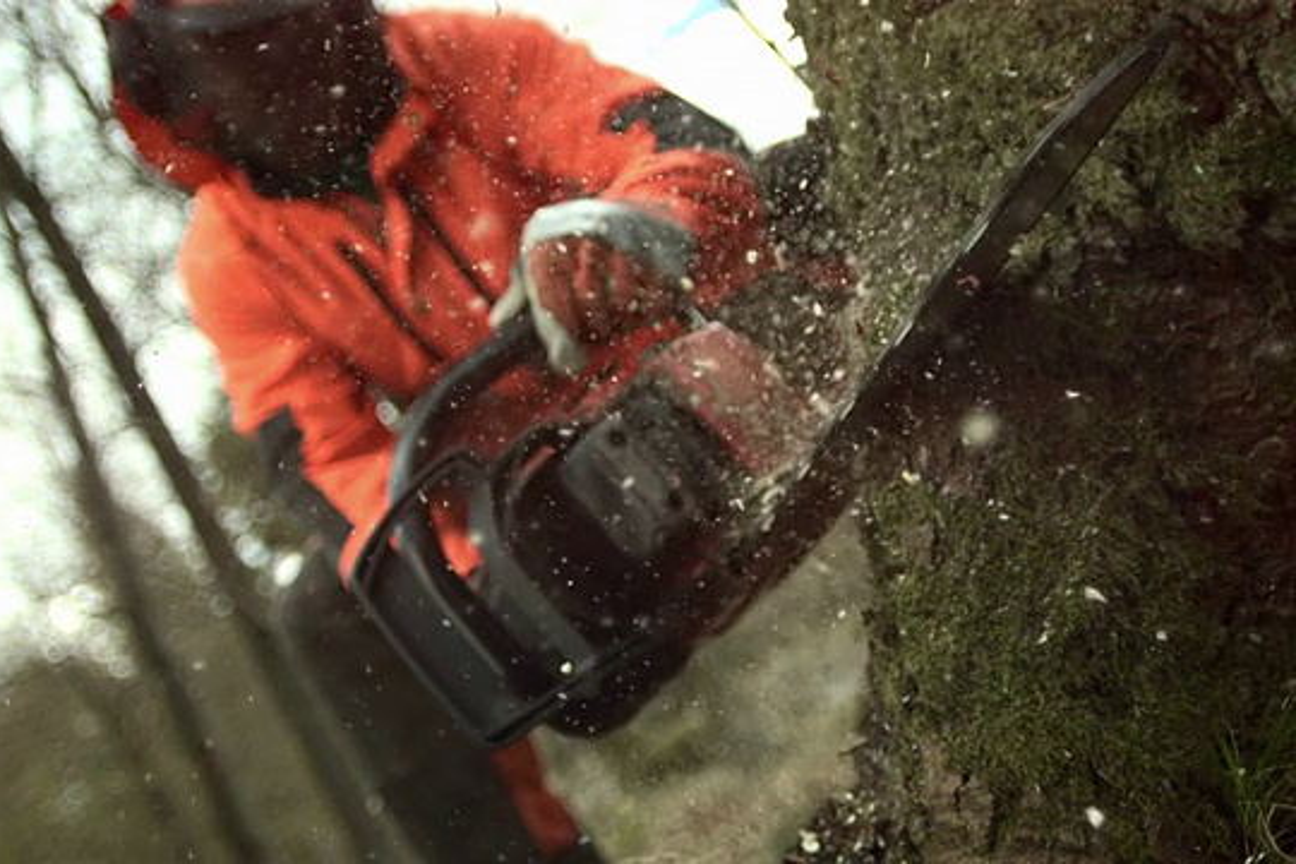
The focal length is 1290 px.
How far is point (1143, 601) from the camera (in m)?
0.899
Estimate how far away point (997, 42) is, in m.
0.920
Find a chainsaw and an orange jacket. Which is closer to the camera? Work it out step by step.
Chainsaw: at (654, 486), depth ≈ 107.0 cm
Orange jacket: at (421, 229), depth ≈ 126.5 cm
Depths: 107.0 < 126.5
Closer: chainsaw
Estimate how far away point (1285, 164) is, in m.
0.813
